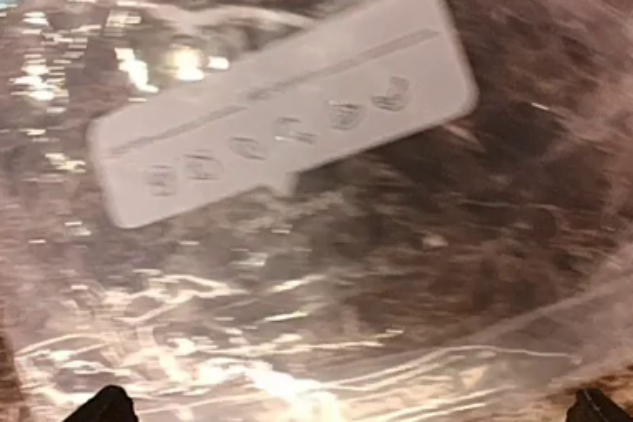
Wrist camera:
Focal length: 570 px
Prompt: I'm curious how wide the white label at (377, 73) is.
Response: roughly 3 cm

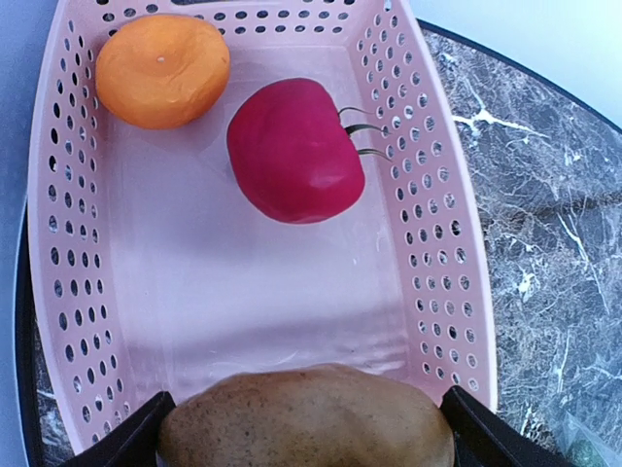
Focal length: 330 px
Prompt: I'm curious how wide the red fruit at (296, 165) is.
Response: roughly 6 cm

